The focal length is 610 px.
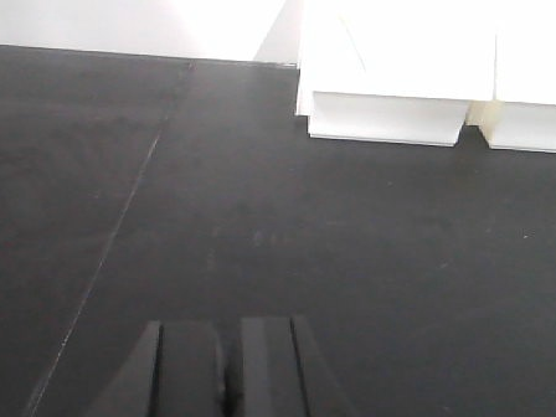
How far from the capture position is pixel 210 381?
0.304 feet

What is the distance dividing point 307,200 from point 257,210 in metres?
0.041

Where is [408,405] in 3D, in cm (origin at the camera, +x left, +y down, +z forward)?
(-6.3, 9.6, 30.6)

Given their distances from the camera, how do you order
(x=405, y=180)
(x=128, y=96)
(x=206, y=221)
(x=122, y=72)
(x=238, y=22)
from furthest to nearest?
1. (x=238, y=22)
2. (x=122, y=72)
3. (x=128, y=96)
4. (x=405, y=180)
5. (x=206, y=221)

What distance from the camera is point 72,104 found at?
585 millimetres

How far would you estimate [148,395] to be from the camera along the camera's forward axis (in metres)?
0.088

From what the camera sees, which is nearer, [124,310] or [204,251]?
[124,310]

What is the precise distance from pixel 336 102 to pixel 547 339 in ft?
0.847

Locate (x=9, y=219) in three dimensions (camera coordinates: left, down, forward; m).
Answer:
(0.185, 0.007, 0.410)

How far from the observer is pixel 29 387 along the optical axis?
0.952 ft

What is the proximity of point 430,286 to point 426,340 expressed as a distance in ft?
0.166

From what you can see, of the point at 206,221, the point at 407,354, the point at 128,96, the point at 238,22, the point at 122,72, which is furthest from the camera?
the point at 238,22

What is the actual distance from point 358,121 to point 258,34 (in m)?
0.242

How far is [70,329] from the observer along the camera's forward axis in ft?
1.072

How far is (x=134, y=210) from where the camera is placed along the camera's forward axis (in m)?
0.433

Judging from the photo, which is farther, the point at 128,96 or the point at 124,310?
the point at 128,96

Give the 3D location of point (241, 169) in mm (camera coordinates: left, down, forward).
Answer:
(30, -32, 498)

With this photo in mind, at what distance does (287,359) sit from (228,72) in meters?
0.620

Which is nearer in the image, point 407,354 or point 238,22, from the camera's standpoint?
point 407,354

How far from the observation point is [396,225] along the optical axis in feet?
1.452

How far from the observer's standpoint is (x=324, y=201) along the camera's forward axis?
46.2 cm

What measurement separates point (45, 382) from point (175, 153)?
0.260 metres

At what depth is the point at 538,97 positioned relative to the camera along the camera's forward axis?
1.694ft
